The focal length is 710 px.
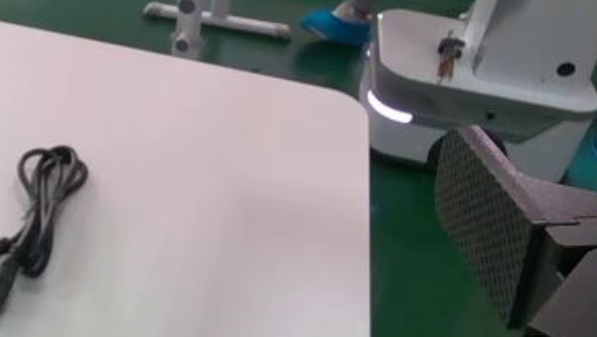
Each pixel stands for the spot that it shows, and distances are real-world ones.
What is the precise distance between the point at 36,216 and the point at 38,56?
0.298 m

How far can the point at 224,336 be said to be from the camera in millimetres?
587

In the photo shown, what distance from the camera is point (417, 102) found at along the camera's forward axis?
195.8cm

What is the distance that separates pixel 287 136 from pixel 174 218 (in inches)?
7.54

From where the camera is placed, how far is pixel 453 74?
1963mm

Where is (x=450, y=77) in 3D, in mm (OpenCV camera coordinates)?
(386, -241, 1950)

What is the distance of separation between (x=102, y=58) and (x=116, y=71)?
3.7cm

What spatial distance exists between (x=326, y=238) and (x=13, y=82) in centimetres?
40.0

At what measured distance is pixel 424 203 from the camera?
199.0 cm

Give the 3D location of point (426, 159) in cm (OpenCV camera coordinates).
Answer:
(33.7, -2.9, 206.0)

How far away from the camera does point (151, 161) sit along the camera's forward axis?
2.404 feet

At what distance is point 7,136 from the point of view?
71.2cm

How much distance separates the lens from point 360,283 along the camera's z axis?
0.668 metres

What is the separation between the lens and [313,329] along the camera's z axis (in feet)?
2.016

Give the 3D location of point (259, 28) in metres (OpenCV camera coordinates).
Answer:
(-0.143, -0.494, 2.506)

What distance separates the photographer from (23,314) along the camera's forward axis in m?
0.557

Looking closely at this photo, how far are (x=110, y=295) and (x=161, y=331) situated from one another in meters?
0.055

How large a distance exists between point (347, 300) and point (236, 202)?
0.145 meters
